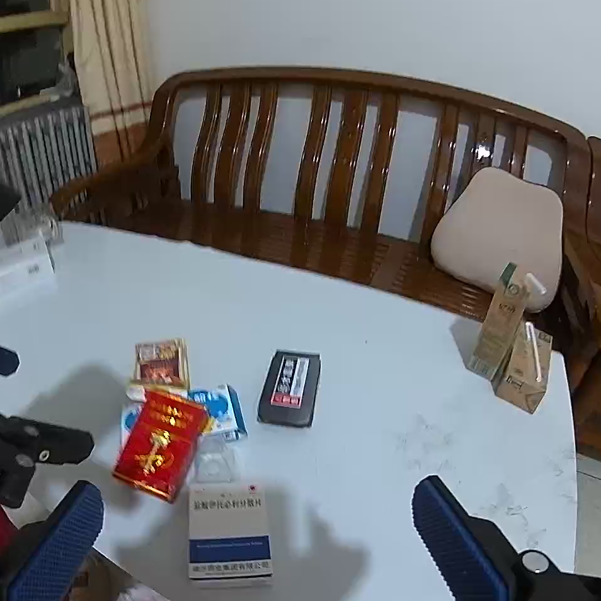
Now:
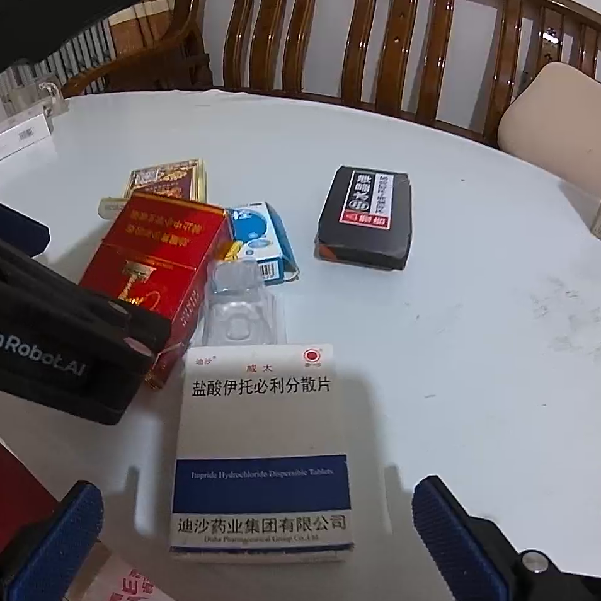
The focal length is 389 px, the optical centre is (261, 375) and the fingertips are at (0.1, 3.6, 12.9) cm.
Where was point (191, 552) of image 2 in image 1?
[199, 579]
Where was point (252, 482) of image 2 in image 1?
[224, 549]
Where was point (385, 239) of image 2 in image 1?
[297, 413]
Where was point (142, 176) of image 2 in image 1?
[144, 351]
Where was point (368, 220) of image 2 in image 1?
[288, 401]
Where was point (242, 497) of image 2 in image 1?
[220, 555]
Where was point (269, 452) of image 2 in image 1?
[231, 535]
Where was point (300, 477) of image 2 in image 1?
[246, 546]
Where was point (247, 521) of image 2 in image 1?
[224, 565]
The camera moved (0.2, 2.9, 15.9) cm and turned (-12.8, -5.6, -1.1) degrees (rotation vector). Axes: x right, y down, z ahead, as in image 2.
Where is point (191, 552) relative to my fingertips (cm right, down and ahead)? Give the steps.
Same point in image 1: (199, 579)
Lens distortion: too large to triangulate
Depth ≈ 11.5 cm
Right of the camera ≈ -2.3 cm
Down from the camera ≈ 5.7 cm
From the fingertips = (right, down, depth) - fingertips = (-2.3, 5.7, 11.5) - (0.1, 3.6, 12.9) = (-2.4, 2.1, -1.4) cm
Between the fingers? maybe
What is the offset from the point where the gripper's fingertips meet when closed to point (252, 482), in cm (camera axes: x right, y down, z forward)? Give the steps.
Same point in image 1: (224, 549)
Lens distortion: too large to triangulate
Depth ≈ 12.6 cm
Right of the camera = (x - centre x) × depth / focal length = (252 - 261) × 12.6 / 389 = -0.3 cm
Down from the camera = (y - centre y) × depth / focal length = (482 - 375) × 12.6 / 389 = 3.5 cm
From the fingertips = (right, down, depth) - fingertips = (-0.3, 3.5, 12.6) - (0.1, 3.6, 12.9) = (-0.4, -0.1, -0.3) cm
Between the fingers? yes
